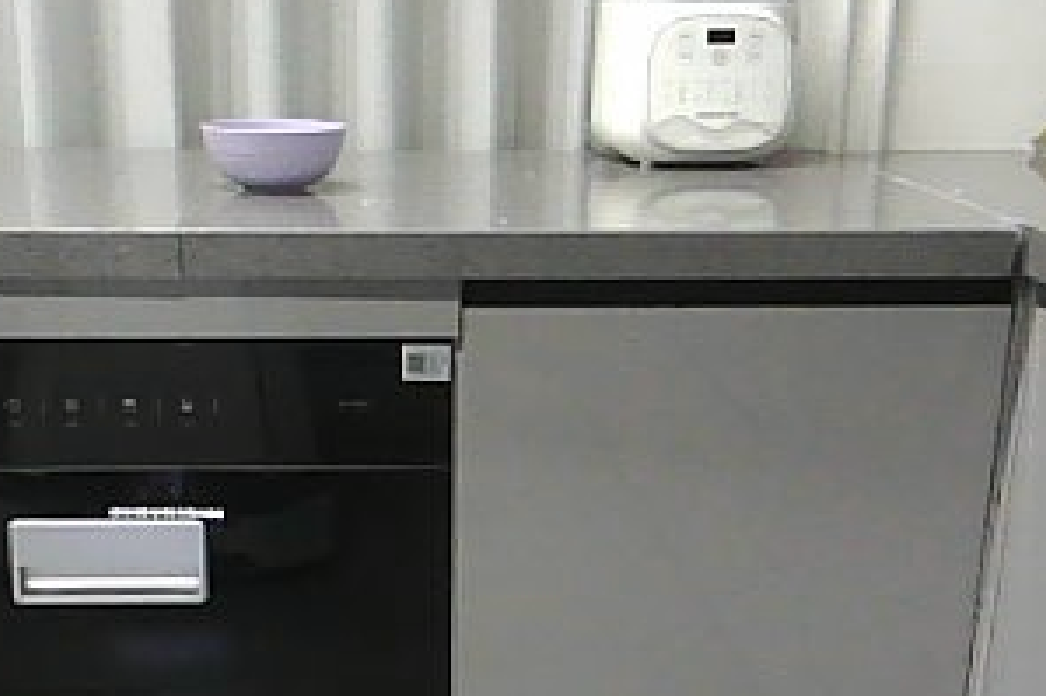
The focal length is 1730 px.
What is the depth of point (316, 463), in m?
1.456
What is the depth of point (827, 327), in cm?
143.2
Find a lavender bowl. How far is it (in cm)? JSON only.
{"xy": [267, 159], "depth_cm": 155.5}
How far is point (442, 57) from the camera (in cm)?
197.9
